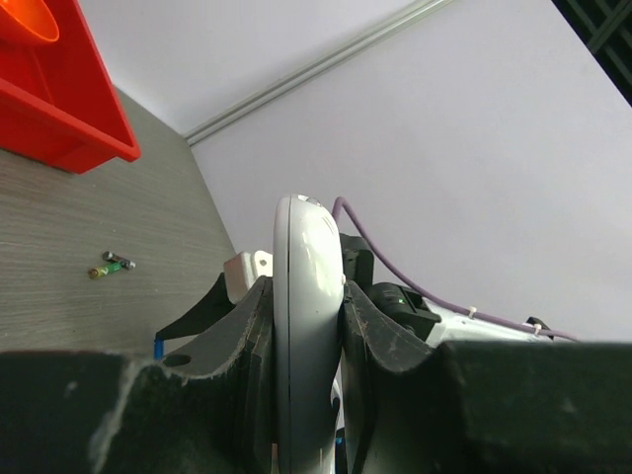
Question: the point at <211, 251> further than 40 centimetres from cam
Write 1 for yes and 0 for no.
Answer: 1

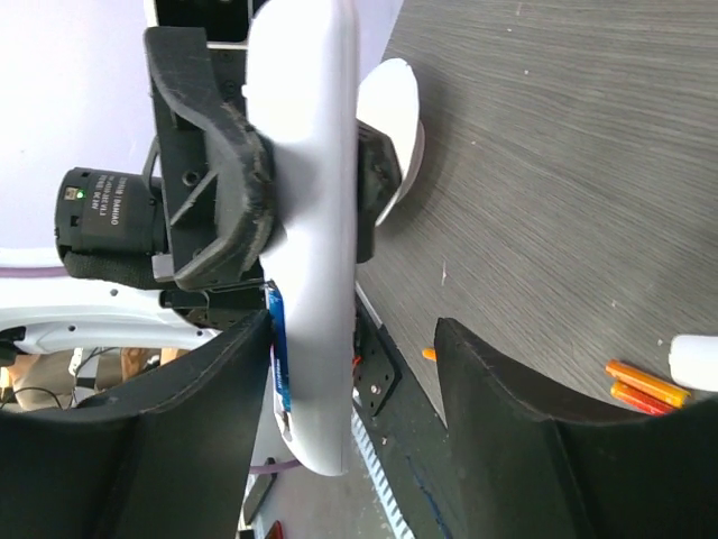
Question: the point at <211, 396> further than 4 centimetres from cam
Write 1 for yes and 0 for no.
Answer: 1

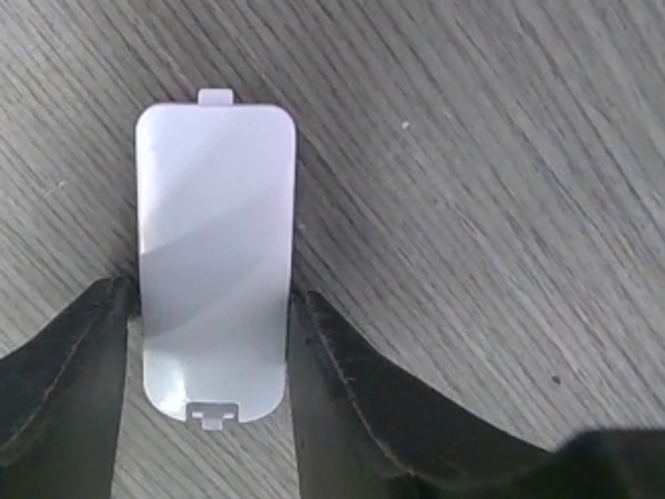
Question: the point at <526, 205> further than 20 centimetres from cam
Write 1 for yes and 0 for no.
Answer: 0

